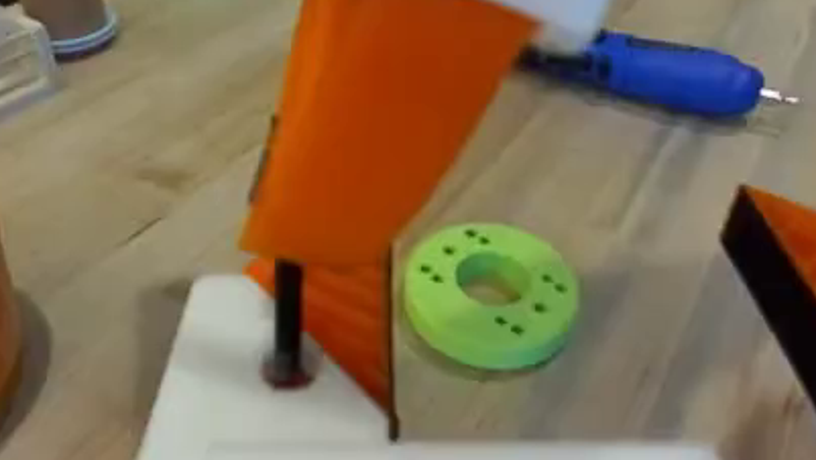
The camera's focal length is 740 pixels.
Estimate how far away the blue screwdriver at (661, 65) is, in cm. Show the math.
Real span ≈ 4.4 cm
Endpoints: (655, 105), (666, 42)
Span in the image = √((666 − 655)² + (105 − 42)²) = 64 px
Distance = focal length × real span / span in the image = 740 × 4.4 / 64 = 50.9 cm
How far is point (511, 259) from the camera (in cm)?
39.0
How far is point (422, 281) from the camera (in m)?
0.374
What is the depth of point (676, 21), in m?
0.664
